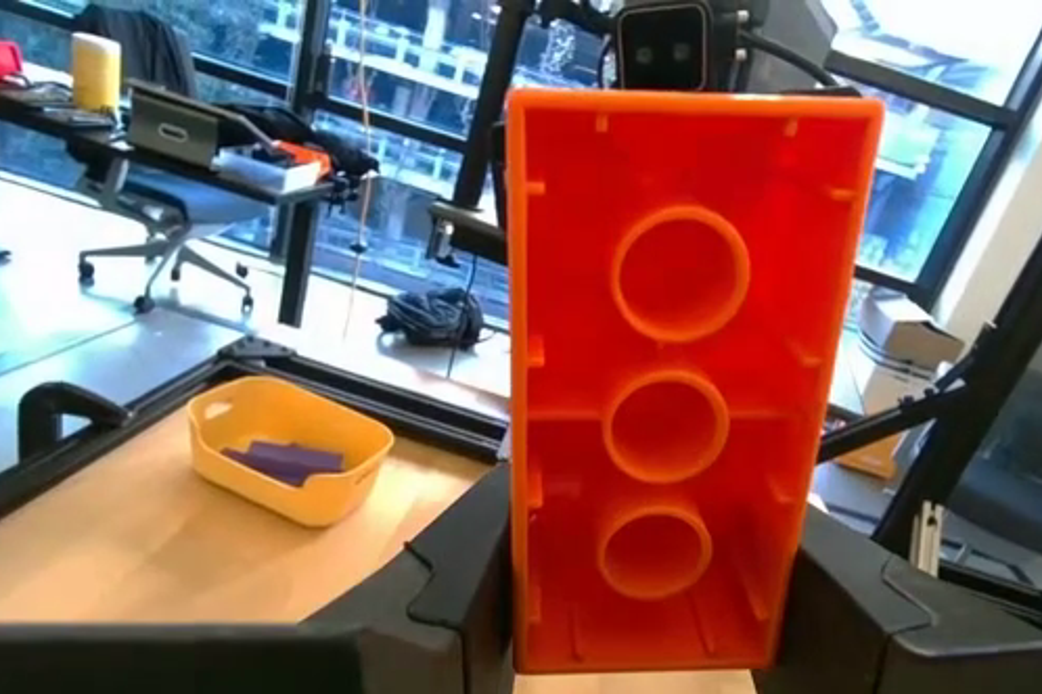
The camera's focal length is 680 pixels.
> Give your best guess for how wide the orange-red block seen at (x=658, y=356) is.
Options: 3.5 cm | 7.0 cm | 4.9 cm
3.5 cm
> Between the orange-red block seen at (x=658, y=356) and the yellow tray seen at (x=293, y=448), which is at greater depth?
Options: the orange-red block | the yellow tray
the yellow tray
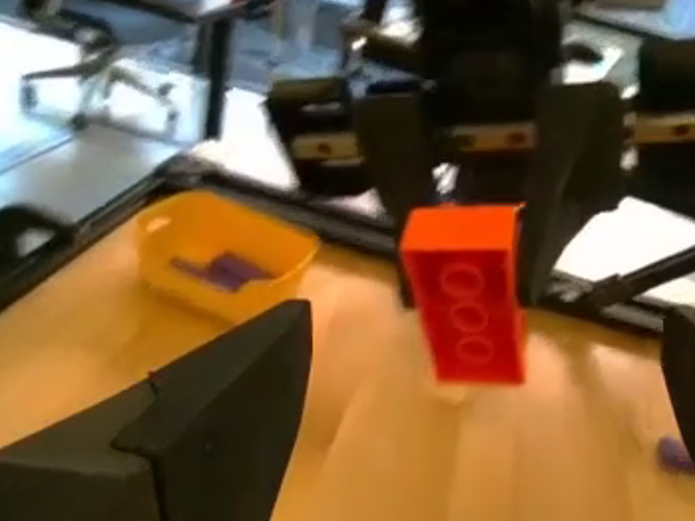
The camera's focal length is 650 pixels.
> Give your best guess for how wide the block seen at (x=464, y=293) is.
3.3 cm
